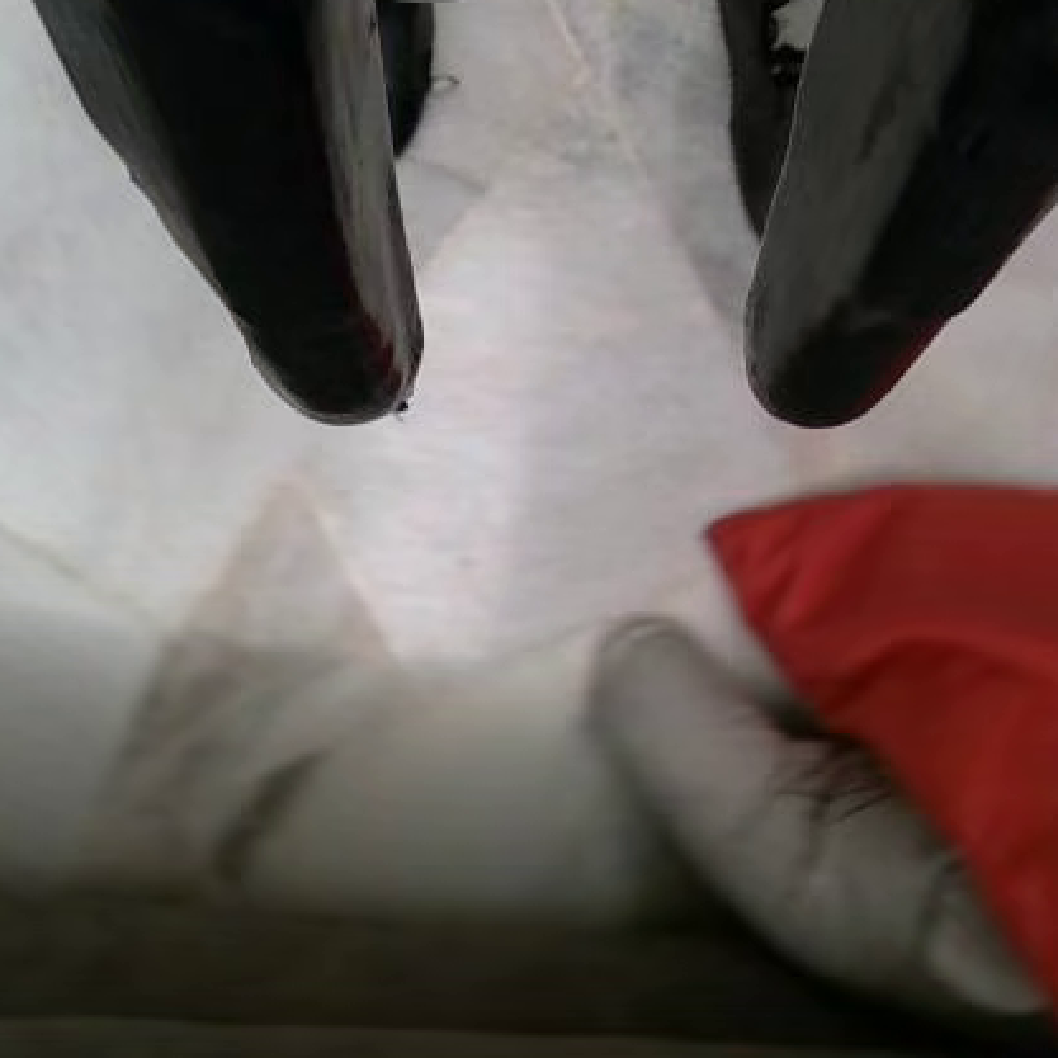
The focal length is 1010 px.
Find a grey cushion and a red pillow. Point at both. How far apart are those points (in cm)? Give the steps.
Grey cushion: pixel (772, 818), depth ≈ 56.9 cm
Red pillow: pixel (1049, 729), depth ≈ 47.1 cm
Offset across the image ≈ 13.5 cm
Depth offset = 56.9 − 47.1 = 9.8 cm
Total distance = √(offset across the image² + depth offset²) = √(13.5² + 9.8²) = 16.7 cm
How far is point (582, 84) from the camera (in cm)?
62.5
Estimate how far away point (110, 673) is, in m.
0.61
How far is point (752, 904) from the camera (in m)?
0.56
